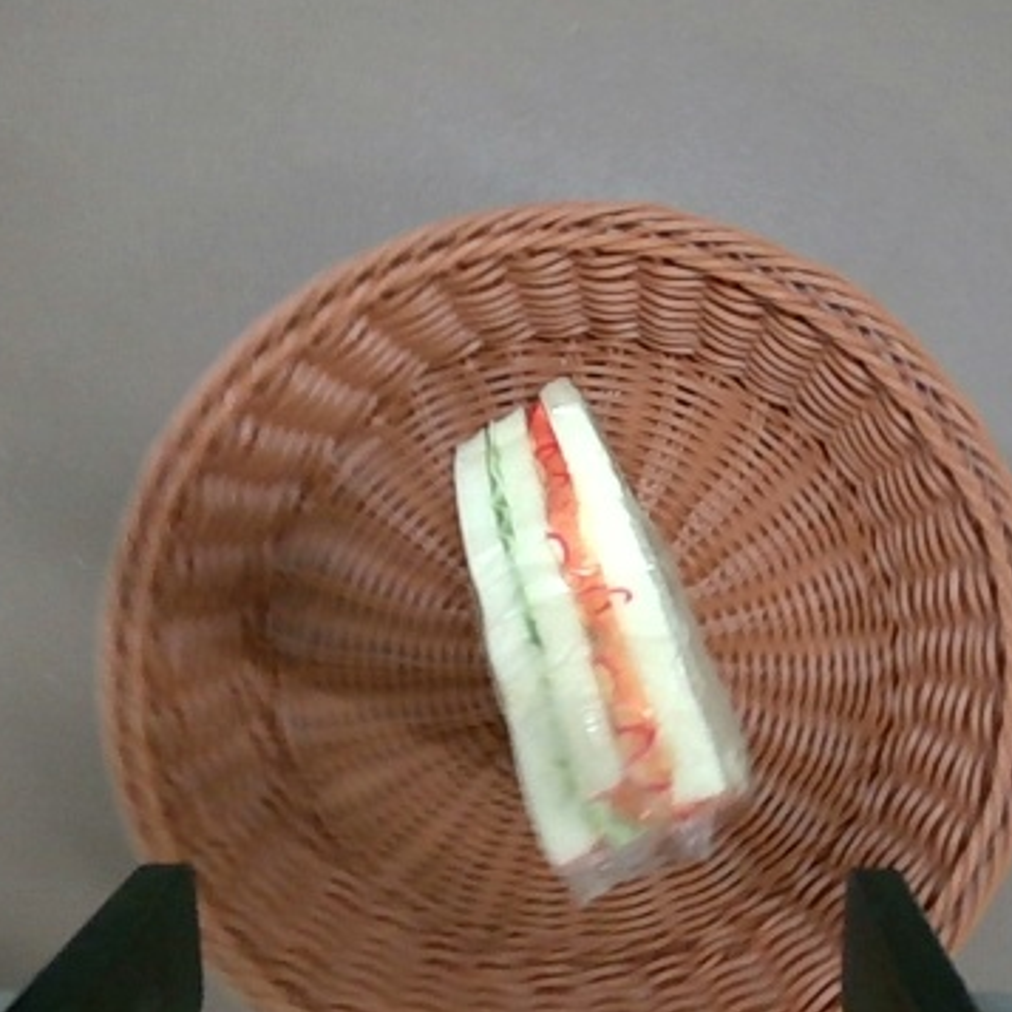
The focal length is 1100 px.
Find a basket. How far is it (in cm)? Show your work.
Position in the image: (267, 778)
Edges: (229, 979), (921, 350)
Span in pixels = sqrt((921 - 229)^2 + (979 - 350)^2) = 935 px
True span: about 28.8 cm
Distance from the camera = focal length * true span / span in pixels = 1100 * 28.8 / 935 = 33.9 cm
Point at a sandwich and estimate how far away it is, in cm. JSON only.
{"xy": [591, 647], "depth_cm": 28.5}
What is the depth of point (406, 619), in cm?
37.6
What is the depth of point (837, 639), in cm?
37.8
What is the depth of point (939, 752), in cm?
36.1
